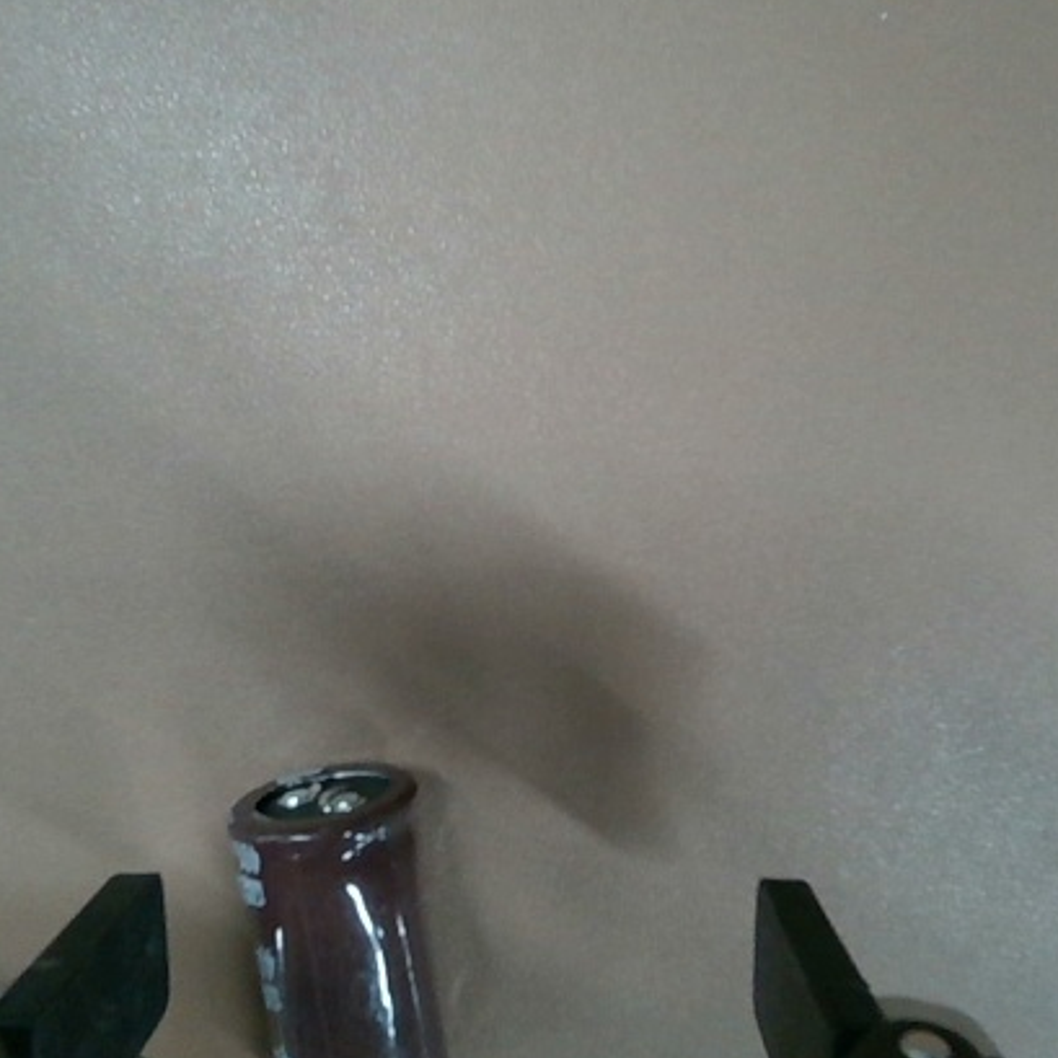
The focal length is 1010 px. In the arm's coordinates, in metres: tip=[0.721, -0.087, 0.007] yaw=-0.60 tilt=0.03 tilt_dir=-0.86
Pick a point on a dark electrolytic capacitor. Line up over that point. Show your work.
Dark electrolytic capacitor: pixel (322, 839)
Spot straight below the gripper: (462, 901)
Offset right in the image ≈ -0.019 m
Offset up in the image ≈ 0.022 m
Image right, in the arm's axes = (cos(yaw), sin(yaw)) = (cos(-0.60), sin(-0.60)) = (0.825, -0.565)
Image up, in the arm's axes = (-sin(yaw), cos(yaw)) = (0.565, 0.825)
Move = offset right × image right + offset up × image up = -0.019 × (0.825, -0.565) + 0.022 × (0.565, 0.825) = (-0.003, 0.029) m
New position = tip + move = (0.721, -0.087) + (-0.003, 0.029) = (0.718, -0.058) m
Length of the move = √((-0.003)² + 0.029²) = 0.029 m
Lined up to begin with (within 0.02 m)? 0.029 ≥ 0.02, so no
